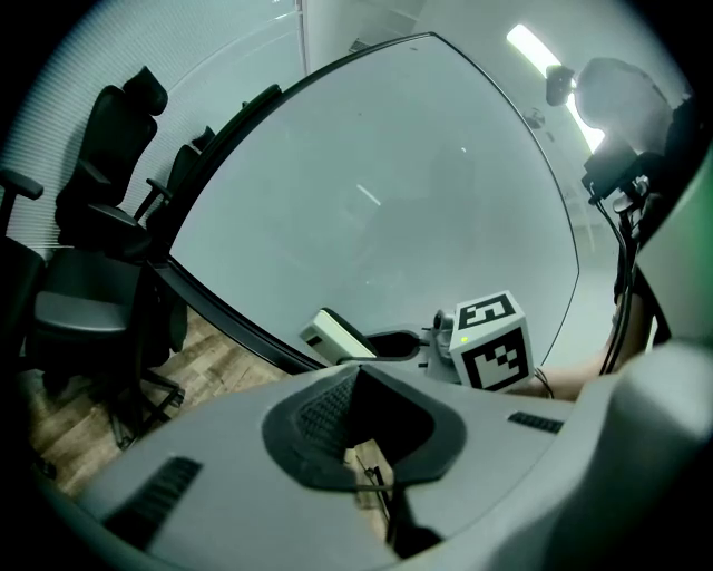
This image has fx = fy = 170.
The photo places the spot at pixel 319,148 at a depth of 18.8 centimetres.
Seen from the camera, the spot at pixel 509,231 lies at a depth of 27.7 centimetres.
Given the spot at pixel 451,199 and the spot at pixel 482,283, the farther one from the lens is the spot at pixel 482,283.
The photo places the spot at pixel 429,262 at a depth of 24.7 centimetres.
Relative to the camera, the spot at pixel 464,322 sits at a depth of 12.9 centimetres.
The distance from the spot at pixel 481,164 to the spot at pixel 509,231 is 15.1 centimetres.
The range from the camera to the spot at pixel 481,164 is 23.9 centimetres.
